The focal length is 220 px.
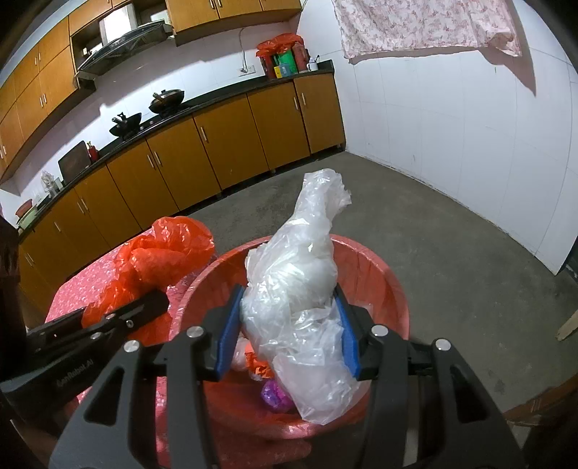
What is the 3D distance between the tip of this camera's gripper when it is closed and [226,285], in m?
0.214

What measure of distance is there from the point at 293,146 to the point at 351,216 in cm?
86.1

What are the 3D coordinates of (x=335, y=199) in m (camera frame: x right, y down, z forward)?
(0.030, -0.023, 0.137)

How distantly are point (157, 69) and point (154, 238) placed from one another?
2191 millimetres

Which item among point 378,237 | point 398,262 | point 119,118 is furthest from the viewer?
point 119,118

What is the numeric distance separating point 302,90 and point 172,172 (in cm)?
116.1

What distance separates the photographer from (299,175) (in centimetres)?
166.9

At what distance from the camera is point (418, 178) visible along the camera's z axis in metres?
1.221

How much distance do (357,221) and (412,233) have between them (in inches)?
11.56

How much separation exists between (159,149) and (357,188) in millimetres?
1382

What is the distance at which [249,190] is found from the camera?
1681mm

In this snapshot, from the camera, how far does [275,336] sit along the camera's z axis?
9.1 cm

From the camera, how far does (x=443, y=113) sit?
0.797m

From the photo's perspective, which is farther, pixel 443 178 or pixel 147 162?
pixel 147 162

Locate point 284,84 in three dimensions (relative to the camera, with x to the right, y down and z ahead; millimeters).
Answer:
(-23, -1125, 1369)

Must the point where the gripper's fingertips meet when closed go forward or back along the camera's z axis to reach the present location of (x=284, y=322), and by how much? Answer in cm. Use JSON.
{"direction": "back", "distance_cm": 3.7}

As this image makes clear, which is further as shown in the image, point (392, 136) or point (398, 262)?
point (392, 136)

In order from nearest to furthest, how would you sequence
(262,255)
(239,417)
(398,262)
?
(262,255) < (239,417) < (398,262)

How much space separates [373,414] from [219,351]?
5.6cm

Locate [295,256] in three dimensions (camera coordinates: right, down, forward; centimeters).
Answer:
(0.4, 1.0, 10.7)

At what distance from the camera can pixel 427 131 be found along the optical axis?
0.965 meters

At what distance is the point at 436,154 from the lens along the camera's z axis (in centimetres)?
99.3

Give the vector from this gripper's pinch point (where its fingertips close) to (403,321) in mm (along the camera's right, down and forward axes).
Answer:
(112, 48, 55)

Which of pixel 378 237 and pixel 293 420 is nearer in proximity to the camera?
pixel 293 420

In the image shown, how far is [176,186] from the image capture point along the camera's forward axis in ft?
4.897

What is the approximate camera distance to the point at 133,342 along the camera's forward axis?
6.3 centimetres

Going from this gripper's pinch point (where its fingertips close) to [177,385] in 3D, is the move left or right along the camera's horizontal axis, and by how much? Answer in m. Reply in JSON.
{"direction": "left", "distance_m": 0.033}
